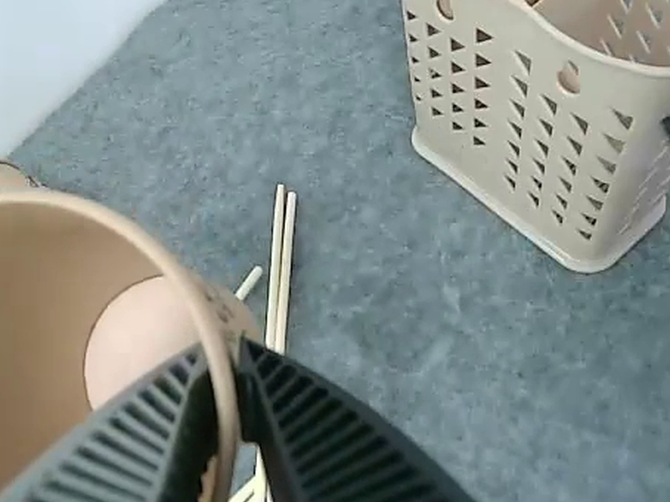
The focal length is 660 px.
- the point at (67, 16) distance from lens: 18.7 inches.
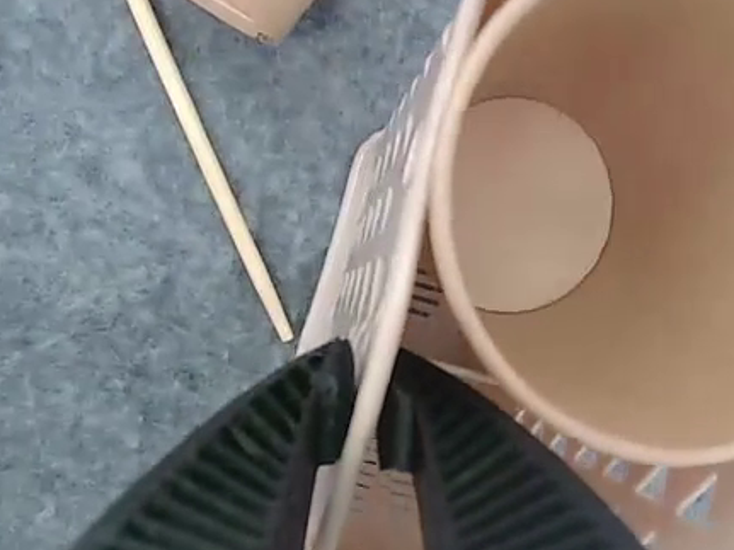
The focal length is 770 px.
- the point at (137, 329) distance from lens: 9.6 inches.
